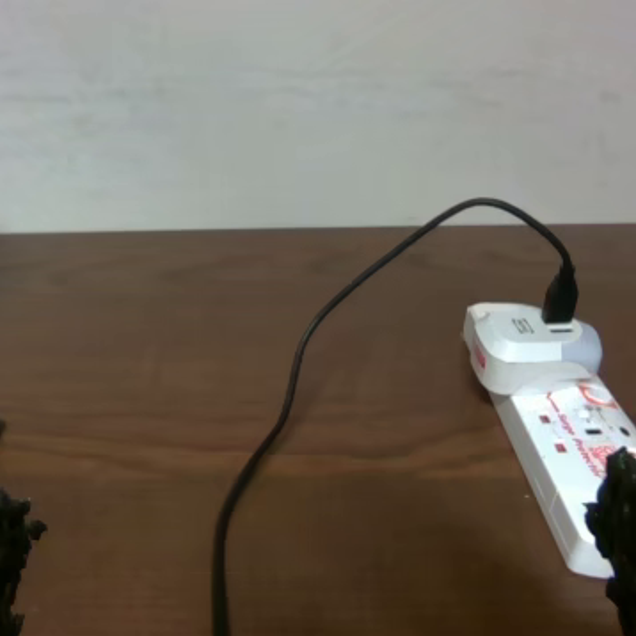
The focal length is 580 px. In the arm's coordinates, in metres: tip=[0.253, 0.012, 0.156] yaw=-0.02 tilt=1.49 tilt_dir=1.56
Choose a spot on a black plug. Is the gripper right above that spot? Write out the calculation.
Black plug: at (562, 299)
Where the gripper would land: below the picture
Gap right in the picture: about 0.152 m
Gap up in the picture: about 0.228 m
Picture right, in the arm's axes = (cos(yaw), sin(yaw)) = (cos(-0.02), sin(-0.02)) = (1.000, -0.020)
Picture up, in the arm's axes = (-sin(yaw), cos(yaw)) = (0.020, 1.000)
Move = gap right * picture right + gap up * picture up = 0.152 * (1.000, -0.020) + 0.228 * (0.020, 1.000) = (0.157, 0.225) m
Goal = tip + move = (0.253, 0.012) + (0.157, 0.225) = (0.410, 0.237) m
Length of the move = sqrt(0.157^2 + 0.225^2) = 0.274 m
Lined up (within 0.02 m)? 0.274 >= 0.02, so no
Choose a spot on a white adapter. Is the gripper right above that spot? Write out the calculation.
White adapter: at (533, 357)
Where the gripper would land: below the picture
Gap right in the picture: about 0.133 m
Gap up in the picture: about 0.206 m
Picture right, in the arm's axes = (cos(yaw), sin(yaw)) = (cos(-0.02), sin(-0.02)) = (1.000, -0.020)
Picture up, in the arm's axes = (-sin(yaw), cos(yaw)) = (0.020, 1.000)
Move = gap right * picture right + gap up * picture up = 0.133 * (1.000, -0.020) + 0.206 * (0.020, 1.000) = (0.137, 0.203) m
Goal = tip + move = (0.253, 0.012) + (0.137, 0.203) = (0.390, 0.215) m
Length of the move = sqrt(0.137^2 + 0.203^2) = 0.245 m
Lined up (within 0.02 m)? 0.245 >= 0.02, so no
